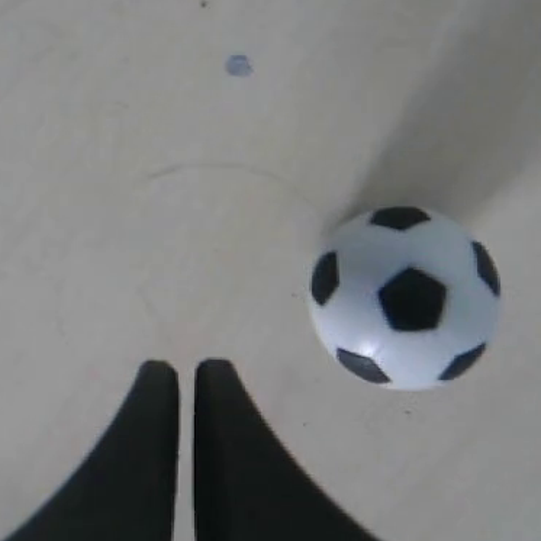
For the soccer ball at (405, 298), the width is 3.2 centimeters.
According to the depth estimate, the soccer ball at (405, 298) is 12.4 centimeters from the camera.
